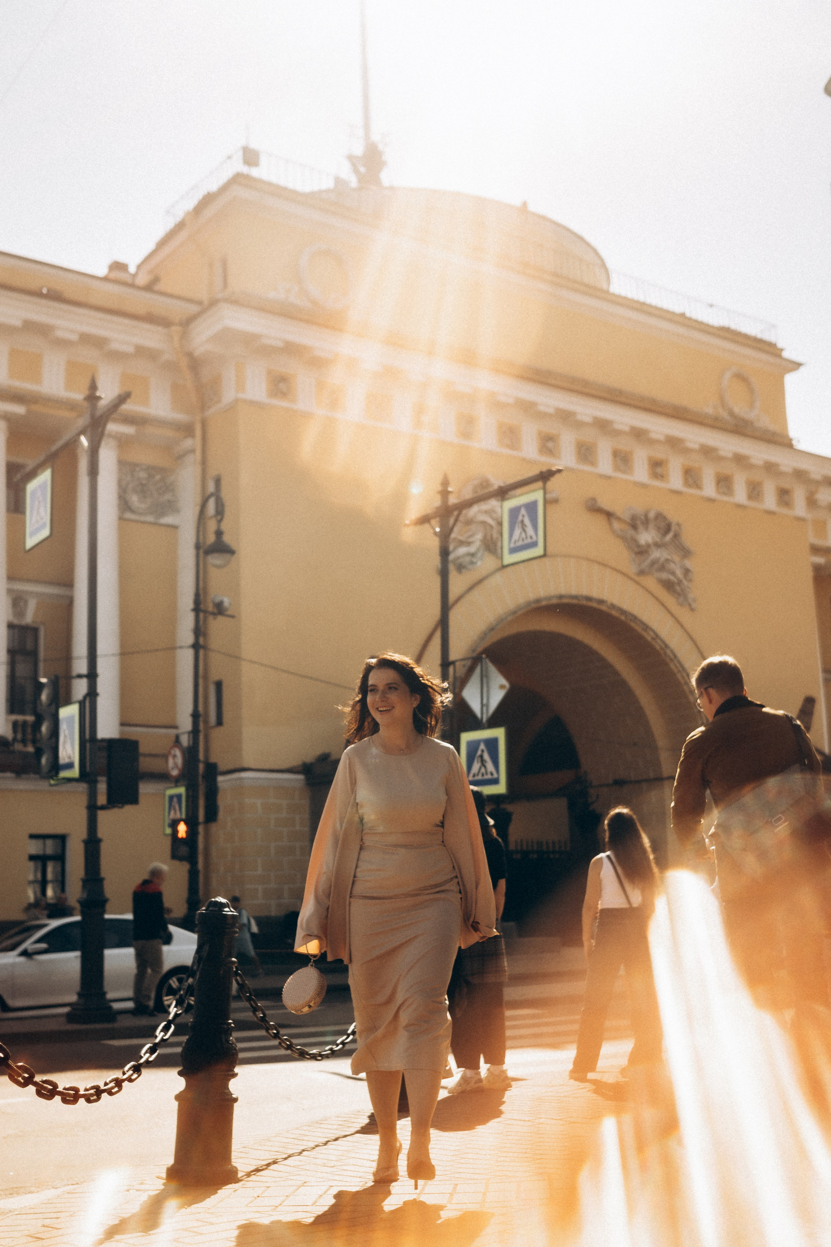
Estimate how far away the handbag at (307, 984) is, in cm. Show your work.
Endpoints: (284, 1005), (324, 975)
Actual size ≈ 16.3 cm
Size in the image = √((324 − 284)² + (1005 − 975)²) = 50 px
Focal length ≈ 1250 px
Depth = focal length × actual size / size in the image = 1250 × 16.3 / 50 = 407.5 cm
